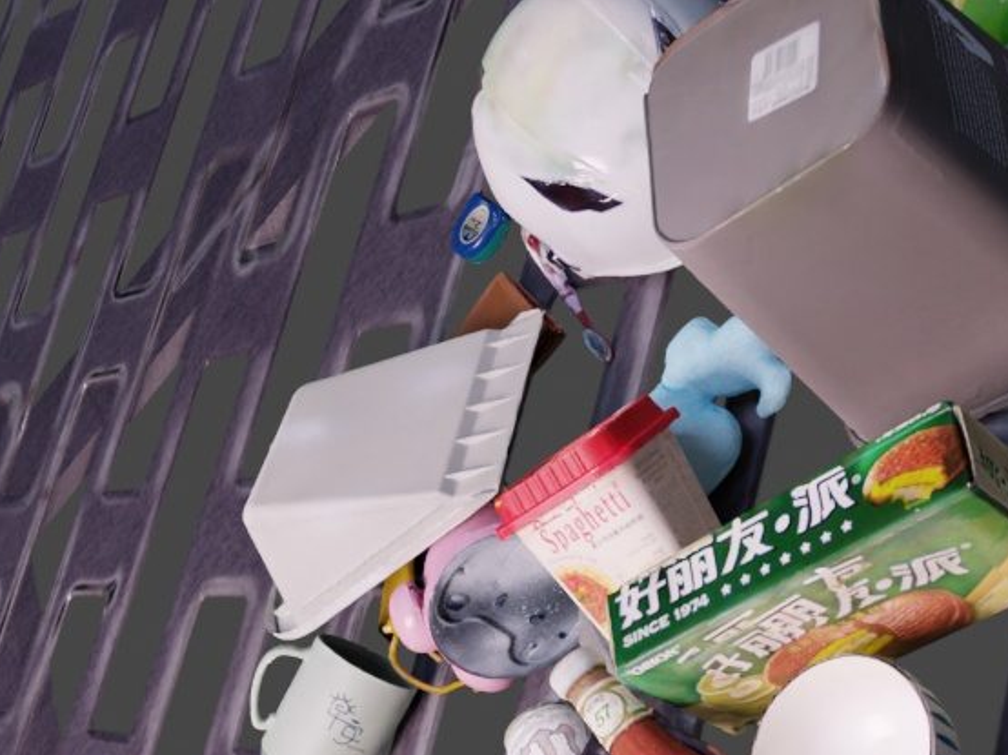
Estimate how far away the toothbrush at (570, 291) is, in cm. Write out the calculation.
Opposite edges: (530, 233), (609, 363)
Actual span across the view ≈ 11.6 cm
Apparent span = √((609 - 530)² + (363 - 233)²) = 152 px
Focal length ≈ 1670 px
Distance = focal length × actual span / apparent span = 1670 × 11.6 / 152 = 127.4 cm
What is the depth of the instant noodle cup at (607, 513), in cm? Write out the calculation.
Opposite edges: (526, 547), (678, 411)
Actual span across the view ≈ 12.7 cm
Apparent span = √((678 - 526)² + (547 - 411)²) = 204 px
Distance = focal length × actual span / apparent span = 1670 × 12.7 / 204 = 104.0 cm
